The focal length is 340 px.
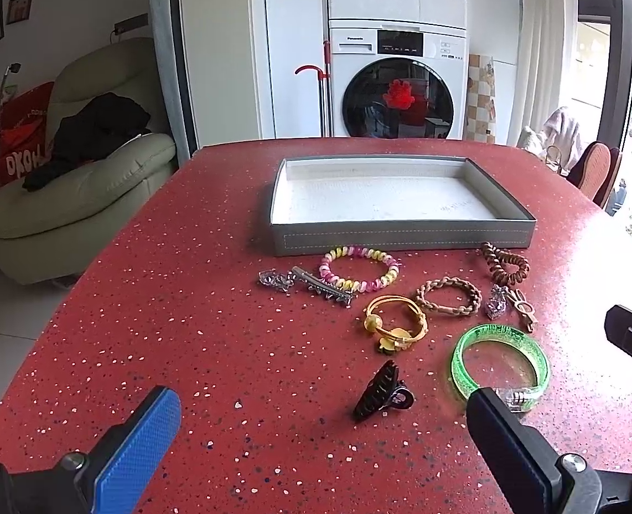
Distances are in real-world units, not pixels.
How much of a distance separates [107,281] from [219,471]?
26.3 centimetres

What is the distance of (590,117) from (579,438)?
1.77 meters

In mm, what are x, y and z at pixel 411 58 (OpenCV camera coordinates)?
(395, -851, 1239)

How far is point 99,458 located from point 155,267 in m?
0.31

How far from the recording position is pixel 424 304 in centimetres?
26.3

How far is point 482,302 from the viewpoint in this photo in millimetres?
272

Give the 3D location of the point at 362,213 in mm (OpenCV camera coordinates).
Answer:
(56, -52, 404)

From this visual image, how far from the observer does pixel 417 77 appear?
1.28 m

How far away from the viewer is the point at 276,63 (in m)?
1.33

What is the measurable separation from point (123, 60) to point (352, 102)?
115.2cm

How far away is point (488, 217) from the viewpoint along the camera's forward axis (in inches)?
15.34

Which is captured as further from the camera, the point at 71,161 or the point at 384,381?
the point at 71,161

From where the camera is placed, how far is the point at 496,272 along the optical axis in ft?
0.96

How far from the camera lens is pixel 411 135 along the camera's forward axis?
1434 millimetres

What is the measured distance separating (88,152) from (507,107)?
6.120 feet

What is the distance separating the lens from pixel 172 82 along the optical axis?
1.11 metres

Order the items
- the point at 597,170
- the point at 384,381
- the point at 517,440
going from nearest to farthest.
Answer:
1. the point at 517,440
2. the point at 384,381
3. the point at 597,170

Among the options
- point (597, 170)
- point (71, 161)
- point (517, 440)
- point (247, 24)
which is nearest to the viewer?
point (517, 440)

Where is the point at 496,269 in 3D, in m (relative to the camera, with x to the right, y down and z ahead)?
(0.172, 0.009, 0.294)

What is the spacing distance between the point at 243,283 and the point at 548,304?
0.29m

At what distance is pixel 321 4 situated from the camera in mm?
1159

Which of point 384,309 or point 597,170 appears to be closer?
point 384,309

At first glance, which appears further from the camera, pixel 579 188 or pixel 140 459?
pixel 579 188
